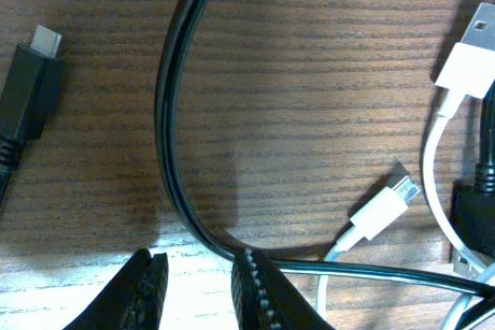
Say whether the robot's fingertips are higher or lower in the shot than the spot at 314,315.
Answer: higher
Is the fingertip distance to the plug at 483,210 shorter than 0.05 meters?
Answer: no
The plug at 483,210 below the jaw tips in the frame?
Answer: no
